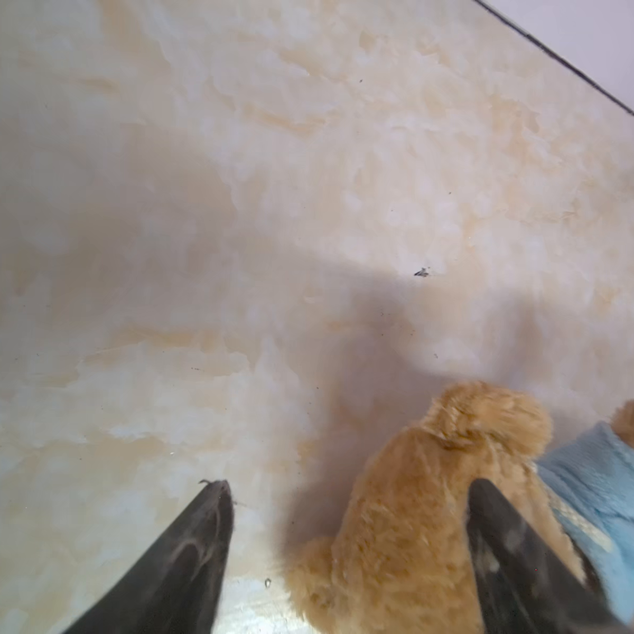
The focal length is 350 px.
Operator: So how far away from us is the golden-brown curly-furred plush teddy bear in this picture, in centimeters? Leave out the unit.
Robot: 14.3
Operator: Shift the hand to face the golden-brown curly-furred plush teddy bear: how much over and up or down, in centimeters?
Robot: right: 1.7; down: 7.0
